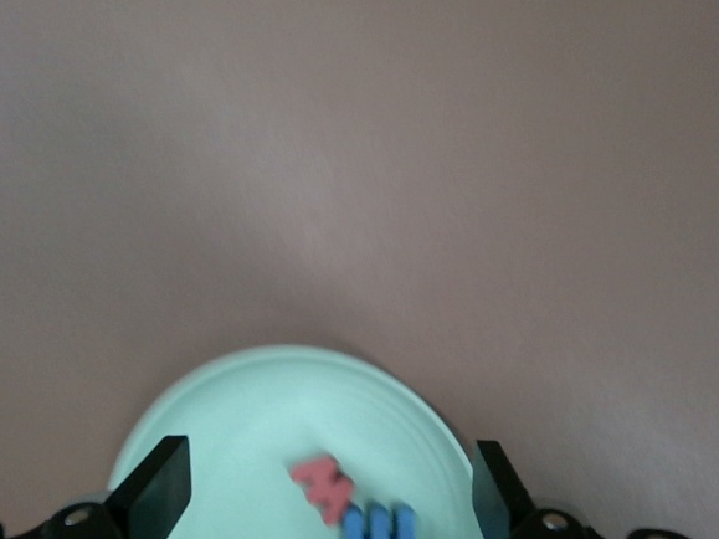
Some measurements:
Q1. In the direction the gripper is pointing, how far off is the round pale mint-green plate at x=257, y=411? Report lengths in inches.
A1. 3.8 inches

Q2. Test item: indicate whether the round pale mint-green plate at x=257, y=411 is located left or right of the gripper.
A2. left

